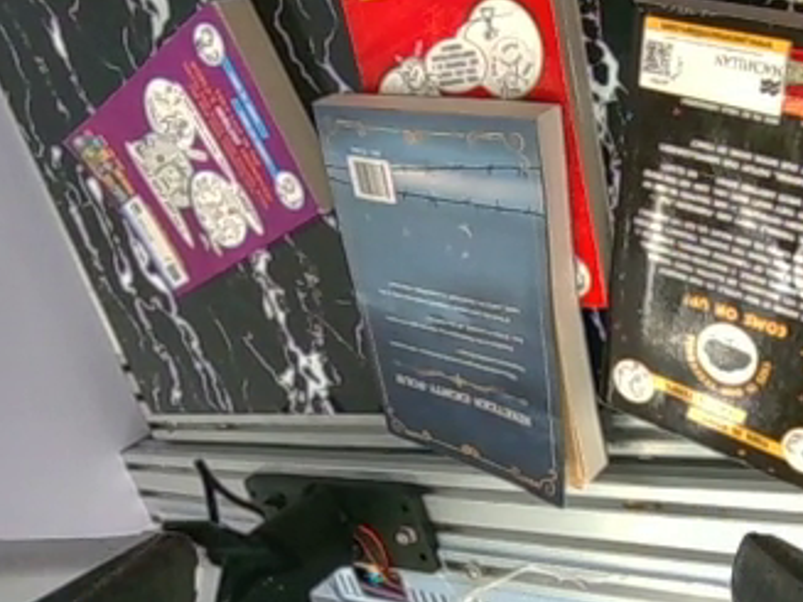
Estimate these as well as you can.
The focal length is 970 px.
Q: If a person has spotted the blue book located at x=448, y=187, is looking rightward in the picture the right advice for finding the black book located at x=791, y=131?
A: yes
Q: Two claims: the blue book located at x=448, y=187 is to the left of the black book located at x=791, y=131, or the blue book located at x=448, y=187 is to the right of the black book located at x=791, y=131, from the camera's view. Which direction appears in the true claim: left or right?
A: left
